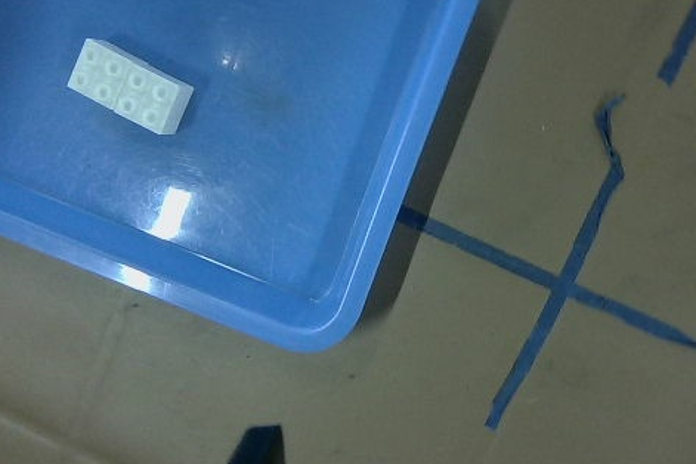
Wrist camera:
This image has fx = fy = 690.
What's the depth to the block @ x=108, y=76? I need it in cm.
40.6 cm or so.

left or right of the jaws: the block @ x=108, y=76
Left for the block @ x=108, y=76.

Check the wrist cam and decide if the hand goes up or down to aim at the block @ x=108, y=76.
Shift up.

